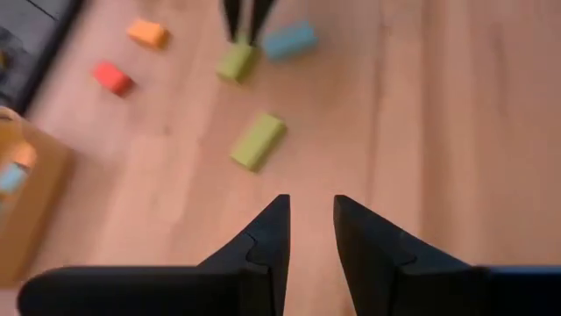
Based on the photo, the length of the light blue block at (289, 39) is estimated at 6.5 cm.
The camera is separated from the light blue block at (289, 39) by 34.0 cm.
The camera is separated from the lone green block at (257, 140) by 30.3 cm.
The distance separating the lone green block at (257, 140) and the light blue block at (289, 39) is roughly 13.3 cm.
